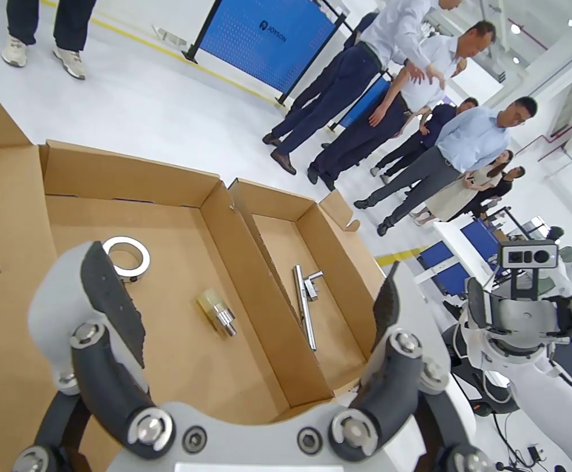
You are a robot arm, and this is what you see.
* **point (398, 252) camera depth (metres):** 3.17
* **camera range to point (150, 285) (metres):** 0.28
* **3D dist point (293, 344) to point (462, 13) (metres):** 6.59
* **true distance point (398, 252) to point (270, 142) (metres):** 1.84
